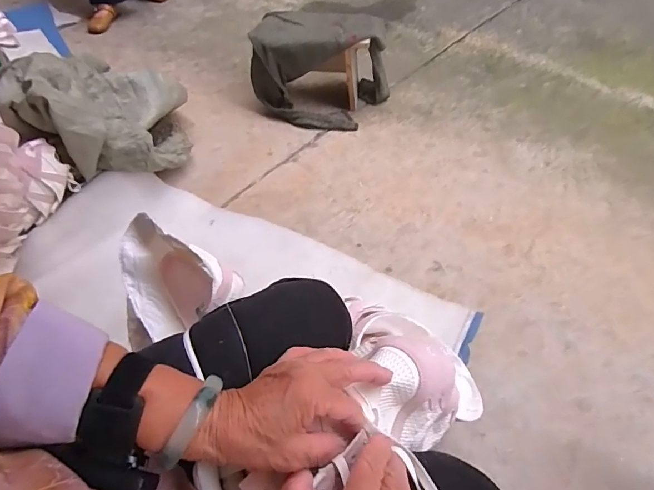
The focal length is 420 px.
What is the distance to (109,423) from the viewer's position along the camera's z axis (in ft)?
0.84

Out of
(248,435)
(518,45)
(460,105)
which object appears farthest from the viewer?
(518,45)

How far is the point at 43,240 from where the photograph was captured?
98.7 centimetres

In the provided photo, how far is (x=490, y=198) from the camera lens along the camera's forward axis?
115.7 cm

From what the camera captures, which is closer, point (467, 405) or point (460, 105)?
point (467, 405)

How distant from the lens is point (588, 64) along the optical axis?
5.357 feet

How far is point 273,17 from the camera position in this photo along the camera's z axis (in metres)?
1.28

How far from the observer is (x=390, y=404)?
14.05 inches

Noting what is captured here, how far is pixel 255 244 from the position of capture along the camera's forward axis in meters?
1.05

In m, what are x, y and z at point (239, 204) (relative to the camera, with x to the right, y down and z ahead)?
(-0.240, -0.111, 1.125)

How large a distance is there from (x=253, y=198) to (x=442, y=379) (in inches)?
33.54

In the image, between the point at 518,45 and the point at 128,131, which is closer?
the point at 128,131

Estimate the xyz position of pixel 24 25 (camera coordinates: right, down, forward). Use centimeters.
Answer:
(-130.5, -94.3, 171.2)

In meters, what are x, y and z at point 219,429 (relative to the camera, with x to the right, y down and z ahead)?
(-0.071, 0.120, 0.269)

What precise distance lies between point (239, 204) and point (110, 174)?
34.7cm

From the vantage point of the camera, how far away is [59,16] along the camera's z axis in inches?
69.49

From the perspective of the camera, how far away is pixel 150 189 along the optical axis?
3.591 feet

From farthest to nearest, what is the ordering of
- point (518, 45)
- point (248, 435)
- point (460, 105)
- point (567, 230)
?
point (518, 45) > point (460, 105) > point (567, 230) > point (248, 435)

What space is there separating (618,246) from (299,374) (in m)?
1.05

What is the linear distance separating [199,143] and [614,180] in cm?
117.6

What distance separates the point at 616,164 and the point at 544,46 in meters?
0.70

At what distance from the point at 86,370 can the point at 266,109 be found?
47.60 inches

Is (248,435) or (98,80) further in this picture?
(98,80)
